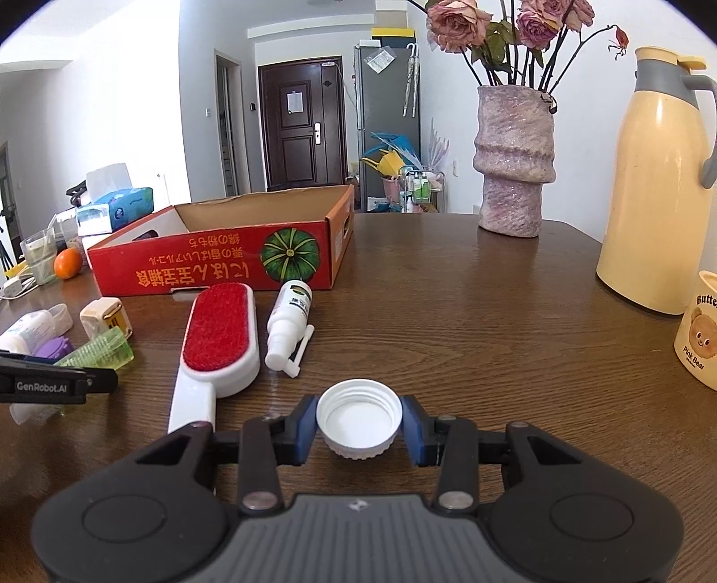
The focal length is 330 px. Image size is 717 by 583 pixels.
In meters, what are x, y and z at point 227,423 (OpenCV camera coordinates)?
(-0.079, 0.060, 0.184)

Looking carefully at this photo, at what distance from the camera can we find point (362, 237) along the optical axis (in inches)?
18.55

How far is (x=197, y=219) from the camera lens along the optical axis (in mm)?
518

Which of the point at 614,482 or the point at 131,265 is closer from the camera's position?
the point at 614,482

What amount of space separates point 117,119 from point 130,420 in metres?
3.304

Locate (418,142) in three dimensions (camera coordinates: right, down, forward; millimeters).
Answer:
(522, -1627, 2651)

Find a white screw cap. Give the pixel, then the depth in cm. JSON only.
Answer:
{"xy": [358, 417], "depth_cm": 14.0}

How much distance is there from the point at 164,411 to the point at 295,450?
0.493 feet

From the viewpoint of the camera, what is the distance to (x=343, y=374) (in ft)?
0.724

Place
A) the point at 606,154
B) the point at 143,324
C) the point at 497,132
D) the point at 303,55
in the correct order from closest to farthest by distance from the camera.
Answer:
the point at 143,324, the point at 497,132, the point at 606,154, the point at 303,55

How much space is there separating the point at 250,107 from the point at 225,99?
0.616 m

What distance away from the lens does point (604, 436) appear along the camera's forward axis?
0.508 ft

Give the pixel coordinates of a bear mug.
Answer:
(699,332)

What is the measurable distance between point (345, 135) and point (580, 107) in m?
4.206

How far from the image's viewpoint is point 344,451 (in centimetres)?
12.7

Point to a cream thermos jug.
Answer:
[659, 189]

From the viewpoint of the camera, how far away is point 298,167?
4.343 meters

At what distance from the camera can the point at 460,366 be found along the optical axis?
223mm

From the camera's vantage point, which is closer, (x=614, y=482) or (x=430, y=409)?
(x=614, y=482)

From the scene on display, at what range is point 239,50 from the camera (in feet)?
9.509
